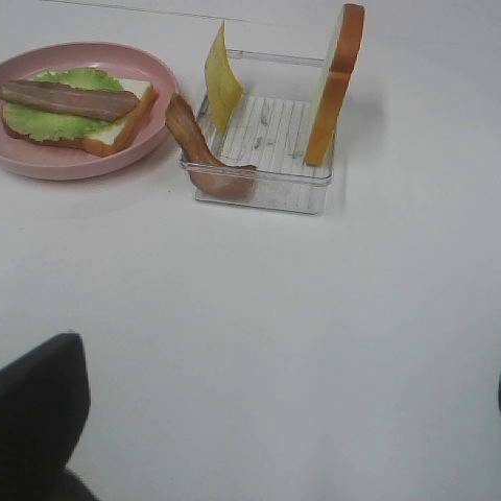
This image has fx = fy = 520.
Input: How close are the fingertips to the white bread slice at 347,39, distance-wise?
Output: Roughly 14.0 inches
